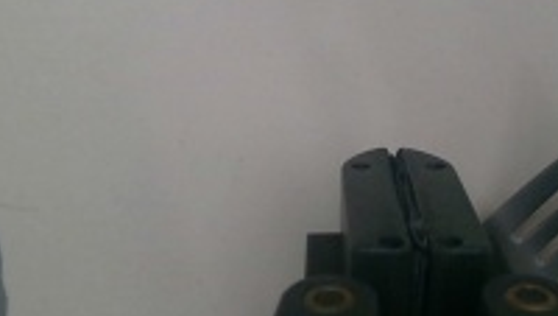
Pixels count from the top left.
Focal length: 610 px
> Between the point at [445, 191] and the point at [333, 93], which is at greater depth?
point at [333, 93]
> Distance between the point at [246, 141] and the point at [464, 32] please
[centimeters] No need to be exact. Leave out the unit.
5
> What's the depth of the point at [325, 118] in this frame, in centimeters? No need to be exact. Leave out the unit.
12
